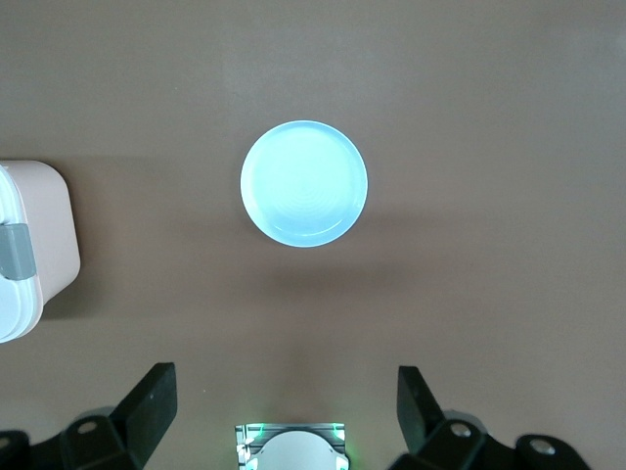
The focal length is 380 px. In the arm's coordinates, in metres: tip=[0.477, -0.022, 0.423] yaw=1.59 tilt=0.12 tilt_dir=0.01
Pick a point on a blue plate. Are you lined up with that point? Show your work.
Blue plate: at (303, 173)
Spot straight below the gripper: (305, 211)
Offset right in the image ≈ -0.002 m
Offset up in the image ≈ 0.057 m
Image right, in the arm's axes = (cos(yaw), sin(yaw)) = (cos(1.59), sin(1.59)) = (-0.019, 1.000)
Image up, in the arm's axes = (-sin(yaw), cos(yaw)) = (-1.000, -0.019)
Move = offset right × image right + offset up × image up = -0.002 × (-0.019, 1.000) + 0.057 × (-1.000, -0.019) = (-0.057, -0.003) m
Goal = tip + move = (0.477, -0.022) + (-0.057, -0.003) = (0.420, -0.025) m
Length of the move = √((-0.057)² + (-0.003)²) = 0.057 m
Lined up (within 0.02 m)? 0.057 ≥ 0.02, so no
